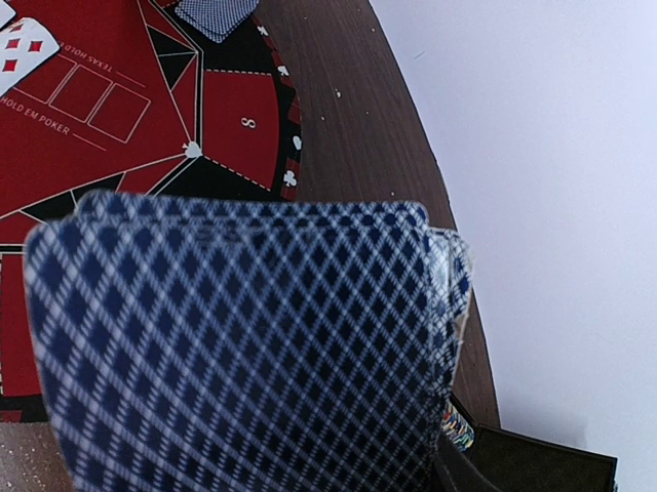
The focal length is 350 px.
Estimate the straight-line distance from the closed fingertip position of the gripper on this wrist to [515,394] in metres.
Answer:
0.502

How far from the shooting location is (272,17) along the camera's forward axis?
357mm

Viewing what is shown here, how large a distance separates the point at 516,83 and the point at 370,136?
0.230 metres

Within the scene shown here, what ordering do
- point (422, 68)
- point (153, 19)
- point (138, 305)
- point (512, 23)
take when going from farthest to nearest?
point (422, 68)
point (512, 23)
point (153, 19)
point (138, 305)

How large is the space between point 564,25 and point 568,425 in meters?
0.582

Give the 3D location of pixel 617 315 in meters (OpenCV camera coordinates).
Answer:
(0.374, 0.095, 0.347)

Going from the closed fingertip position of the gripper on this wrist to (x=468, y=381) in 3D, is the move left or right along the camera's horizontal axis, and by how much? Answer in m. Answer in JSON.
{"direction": "right", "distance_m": 0.186}

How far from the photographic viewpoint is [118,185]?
0.693ft

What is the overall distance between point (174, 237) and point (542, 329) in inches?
20.32

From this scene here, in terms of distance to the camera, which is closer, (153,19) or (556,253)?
(153,19)

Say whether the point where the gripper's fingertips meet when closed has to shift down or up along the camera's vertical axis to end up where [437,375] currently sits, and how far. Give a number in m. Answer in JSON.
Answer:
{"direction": "up", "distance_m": 0.029}

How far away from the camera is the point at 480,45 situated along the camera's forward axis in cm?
42.8

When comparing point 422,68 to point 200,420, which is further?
point 422,68

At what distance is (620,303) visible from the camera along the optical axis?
34.4cm

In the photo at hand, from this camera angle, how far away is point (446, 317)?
62 mm

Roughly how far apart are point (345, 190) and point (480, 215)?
9.24 inches

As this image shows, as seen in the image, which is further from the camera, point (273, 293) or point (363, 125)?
point (363, 125)

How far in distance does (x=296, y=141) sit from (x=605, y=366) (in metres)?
0.494

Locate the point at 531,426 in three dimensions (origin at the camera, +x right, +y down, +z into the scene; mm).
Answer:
(318, 296, 445)

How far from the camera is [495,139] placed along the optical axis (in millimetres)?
444

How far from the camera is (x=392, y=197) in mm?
412

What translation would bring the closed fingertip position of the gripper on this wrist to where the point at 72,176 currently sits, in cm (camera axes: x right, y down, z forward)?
(-18.0, -10.0, 9.7)

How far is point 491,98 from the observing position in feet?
1.431

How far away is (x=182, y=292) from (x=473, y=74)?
20.79 inches

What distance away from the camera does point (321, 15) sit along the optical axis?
42.2cm

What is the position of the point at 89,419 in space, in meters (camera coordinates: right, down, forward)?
(-0.036, 0.026, 0.038)

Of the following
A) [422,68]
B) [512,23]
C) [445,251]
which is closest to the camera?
[445,251]
